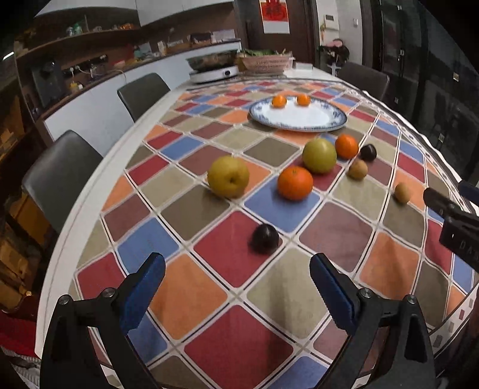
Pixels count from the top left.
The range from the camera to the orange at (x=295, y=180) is 0.187 m.
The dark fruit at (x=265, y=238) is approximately 0.026 m in width.
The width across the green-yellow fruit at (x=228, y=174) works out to 0.047 m.
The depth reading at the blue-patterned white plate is 0.341 m.
